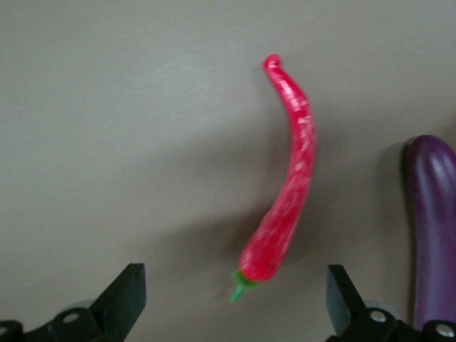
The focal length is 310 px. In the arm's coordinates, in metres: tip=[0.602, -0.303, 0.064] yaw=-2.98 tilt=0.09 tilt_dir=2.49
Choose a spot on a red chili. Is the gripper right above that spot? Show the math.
Red chili: at (265, 251)
Where the gripper would land: (236, 222)
Offset right in the image ≈ 0.019 m
Offset up in the image ≈ -0.010 m
Image right, in the arm's axes = (cos(yaw), sin(yaw)) = (cos(-2.98), sin(-2.98)) = (-0.987, -0.161)
Image up, in the arm's axes = (-sin(yaw), cos(yaw)) = (0.161, -0.987)
Move = offset right × image right + offset up × image up = 0.019 × (-0.987, -0.161) + (-0.010) × (0.161, -0.987) = (-0.020, 0.007) m
New position = tip + move = (0.602, -0.303) + (-0.020, 0.007) = (0.582, -0.296) m
Distance to move = √((-0.020)² + 0.007²) = 0.021 m
Lined up (within 0.02 m)? 0.021 ≥ 0.02, so no
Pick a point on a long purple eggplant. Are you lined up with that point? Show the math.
Long purple eggplant: at (441, 193)
Where the gripper would land: (236, 222)
Offset right in the image ≈ 0.142 m
Offset up in the image ≈ 0.025 m
Image right, in the arm's axes = (cos(yaw), sin(yaw)) = (cos(-2.98), sin(-2.98)) = (-0.987, -0.161)
Image up, in the arm's axes = (-sin(yaw), cos(yaw)) = (0.161, -0.987)
Move = offset right × image right + offset up × image up = 0.142 × (-0.987, -0.161) + 0.025 × (0.161, -0.987) = (-0.136, -0.048) m
New position = tip + move = (0.602, -0.303) + (-0.136, -0.048) = (0.466, -0.351) m
Distance to move = √((-0.136)² + (-0.048)²) = 0.144 m
Lined up (within 0.02 m)? 0.144 ≥ 0.02, so no
